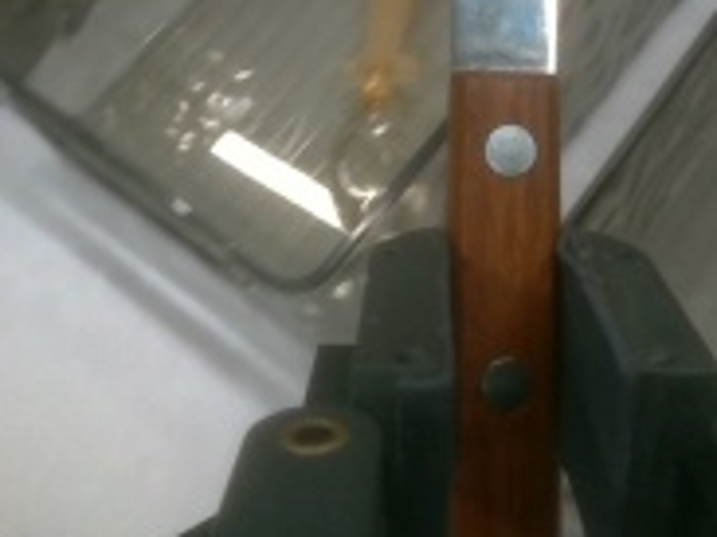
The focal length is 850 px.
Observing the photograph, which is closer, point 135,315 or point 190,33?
point 135,315

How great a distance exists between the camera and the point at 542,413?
0.288 ft

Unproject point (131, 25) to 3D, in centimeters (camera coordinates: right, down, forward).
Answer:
(-7.9, -8.5, 30.3)

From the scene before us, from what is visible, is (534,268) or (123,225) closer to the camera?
(534,268)

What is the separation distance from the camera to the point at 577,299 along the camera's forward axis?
3.29 inches

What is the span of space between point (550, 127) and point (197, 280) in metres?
0.20

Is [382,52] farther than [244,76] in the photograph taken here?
No

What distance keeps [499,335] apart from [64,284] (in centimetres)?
22.3

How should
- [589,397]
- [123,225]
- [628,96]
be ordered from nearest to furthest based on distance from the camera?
[589,397]
[628,96]
[123,225]

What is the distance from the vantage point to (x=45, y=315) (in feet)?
0.91

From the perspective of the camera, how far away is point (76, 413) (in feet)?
0.86

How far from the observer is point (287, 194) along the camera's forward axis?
0.28 meters

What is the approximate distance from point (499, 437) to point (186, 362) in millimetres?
186

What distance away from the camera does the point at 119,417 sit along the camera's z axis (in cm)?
25.9

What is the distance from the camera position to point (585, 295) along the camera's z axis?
8.1cm

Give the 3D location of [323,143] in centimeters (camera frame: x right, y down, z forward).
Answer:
(-1.1, -4.1, 27.9)

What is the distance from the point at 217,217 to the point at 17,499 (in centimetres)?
10.1

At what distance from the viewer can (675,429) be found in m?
0.07

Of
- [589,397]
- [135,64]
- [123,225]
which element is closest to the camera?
[589,397]

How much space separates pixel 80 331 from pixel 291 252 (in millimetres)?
71

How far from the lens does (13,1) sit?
262mm

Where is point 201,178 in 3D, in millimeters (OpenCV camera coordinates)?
(-51, -30, 284)

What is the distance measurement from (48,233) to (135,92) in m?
0.06
